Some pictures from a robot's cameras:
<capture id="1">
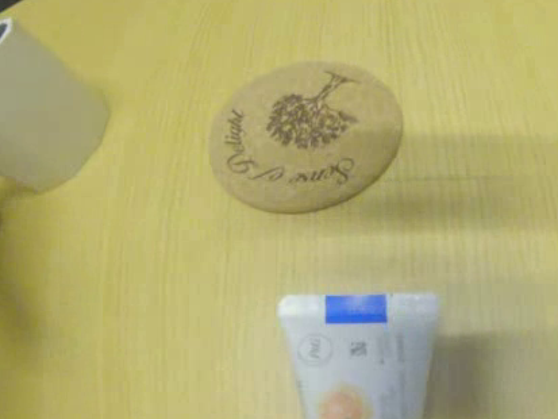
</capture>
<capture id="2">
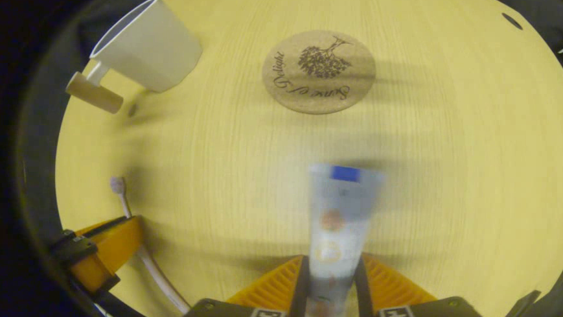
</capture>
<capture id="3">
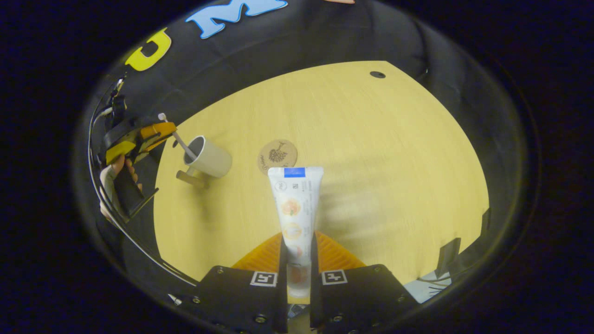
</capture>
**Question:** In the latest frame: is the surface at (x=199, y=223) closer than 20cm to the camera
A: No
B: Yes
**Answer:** A

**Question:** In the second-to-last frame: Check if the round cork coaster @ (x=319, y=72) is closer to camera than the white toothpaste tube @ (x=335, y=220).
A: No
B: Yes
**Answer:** A

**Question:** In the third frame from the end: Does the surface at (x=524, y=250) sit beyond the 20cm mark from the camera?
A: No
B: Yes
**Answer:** A

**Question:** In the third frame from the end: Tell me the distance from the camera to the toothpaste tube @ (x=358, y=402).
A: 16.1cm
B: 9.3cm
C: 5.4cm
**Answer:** B

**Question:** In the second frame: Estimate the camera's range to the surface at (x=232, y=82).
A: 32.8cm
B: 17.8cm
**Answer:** B

